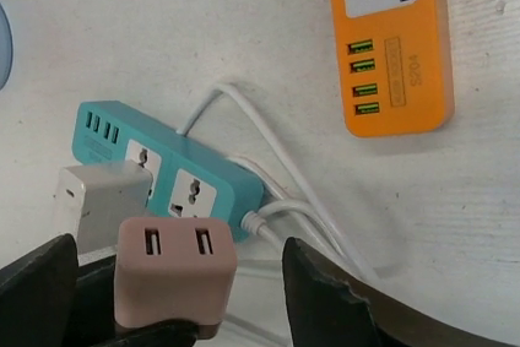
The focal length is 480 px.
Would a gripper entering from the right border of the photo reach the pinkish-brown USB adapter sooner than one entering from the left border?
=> No.
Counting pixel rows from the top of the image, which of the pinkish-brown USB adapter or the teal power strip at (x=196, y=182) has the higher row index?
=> The pinkish-brown USB adapter.
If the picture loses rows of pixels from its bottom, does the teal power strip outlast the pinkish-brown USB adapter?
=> Yes.
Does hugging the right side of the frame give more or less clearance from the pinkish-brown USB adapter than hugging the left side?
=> More.
